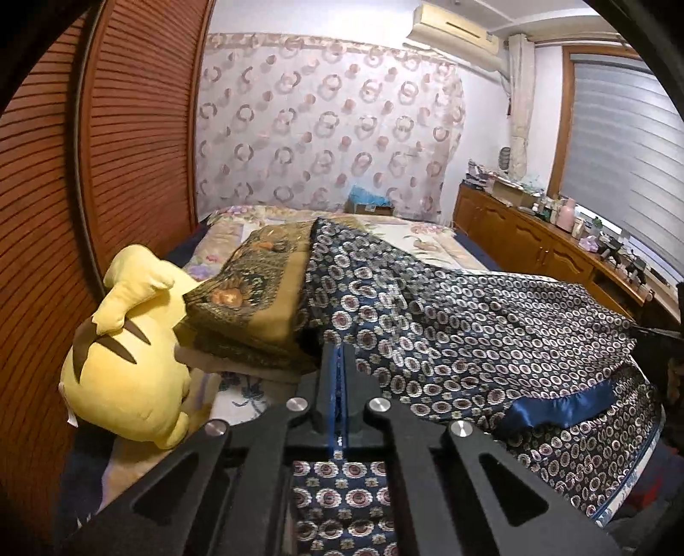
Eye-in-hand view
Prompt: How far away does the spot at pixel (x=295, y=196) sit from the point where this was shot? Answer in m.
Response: 1.948 metres

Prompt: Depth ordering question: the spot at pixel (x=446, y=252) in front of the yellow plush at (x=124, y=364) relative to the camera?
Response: no

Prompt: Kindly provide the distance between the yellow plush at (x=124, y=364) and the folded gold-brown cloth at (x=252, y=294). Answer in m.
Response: 0.255 metres

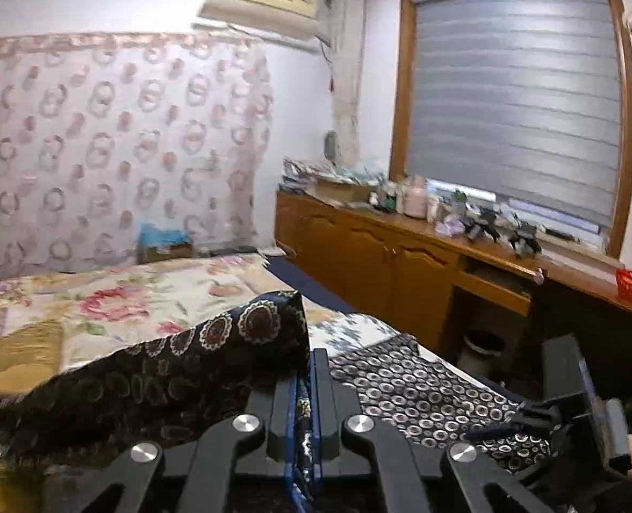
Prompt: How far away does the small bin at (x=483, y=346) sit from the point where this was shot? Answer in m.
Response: 1.511 metres

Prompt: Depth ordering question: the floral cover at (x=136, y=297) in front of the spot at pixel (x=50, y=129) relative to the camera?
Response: yes

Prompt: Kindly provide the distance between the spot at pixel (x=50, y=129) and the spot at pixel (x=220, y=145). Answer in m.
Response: 1.106 metres

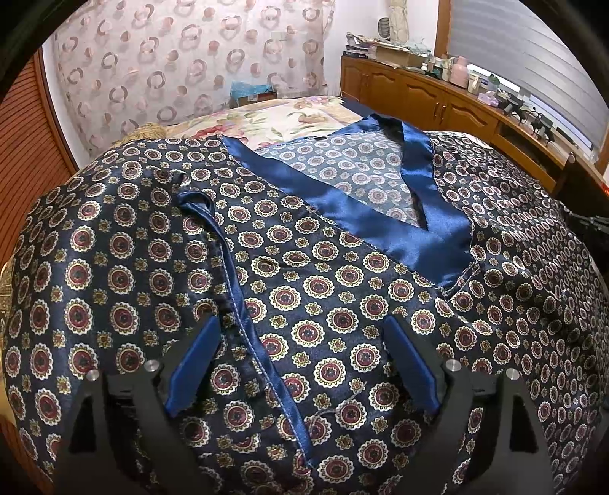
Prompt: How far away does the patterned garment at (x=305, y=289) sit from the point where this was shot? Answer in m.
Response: 0.131 metres

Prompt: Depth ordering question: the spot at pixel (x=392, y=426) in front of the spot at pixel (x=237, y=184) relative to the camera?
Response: yes

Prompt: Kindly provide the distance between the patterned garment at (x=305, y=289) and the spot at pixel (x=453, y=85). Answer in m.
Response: 1.696 metres

